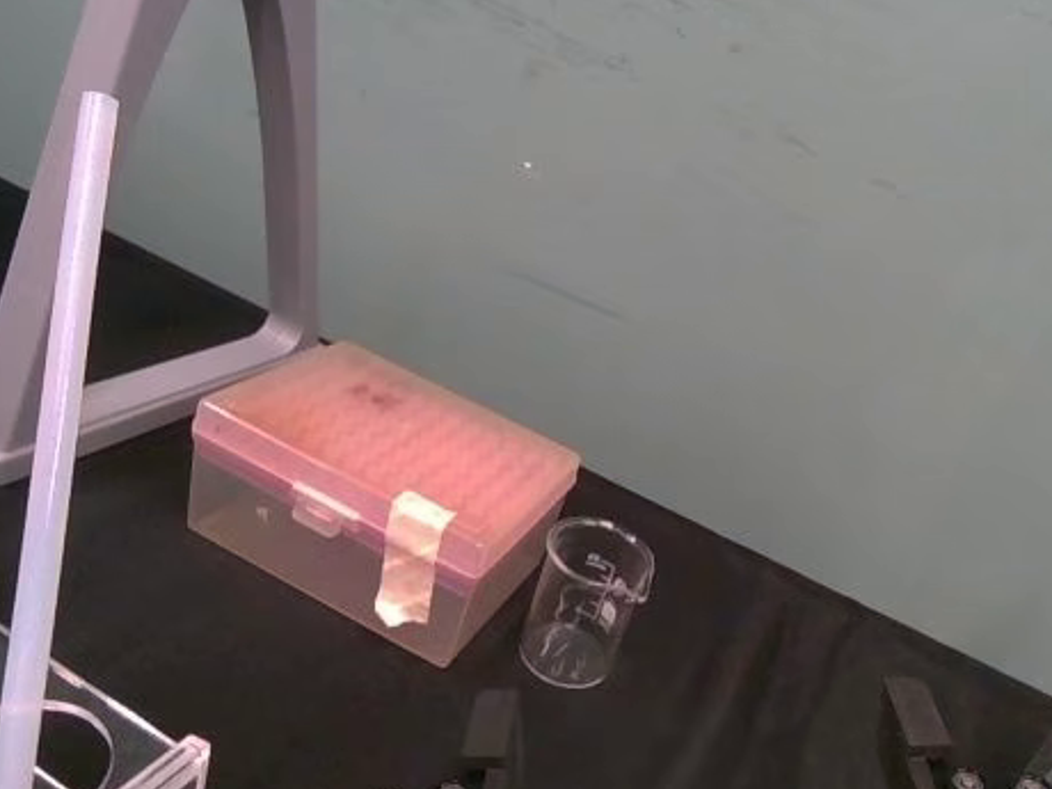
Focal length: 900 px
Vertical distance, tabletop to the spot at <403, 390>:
5.4 cm
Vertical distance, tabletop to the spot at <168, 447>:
0.0 cm
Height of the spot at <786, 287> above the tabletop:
4.9 cm
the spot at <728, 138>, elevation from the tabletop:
13.4 cm
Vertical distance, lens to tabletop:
23.5 cm
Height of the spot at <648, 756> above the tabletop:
0.0 cm
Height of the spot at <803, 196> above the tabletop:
11.6 cm
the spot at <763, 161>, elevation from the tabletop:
12.8 cm
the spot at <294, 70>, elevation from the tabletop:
15.0 cm
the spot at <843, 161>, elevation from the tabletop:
14.9 cm
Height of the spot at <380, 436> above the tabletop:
5.2 cm
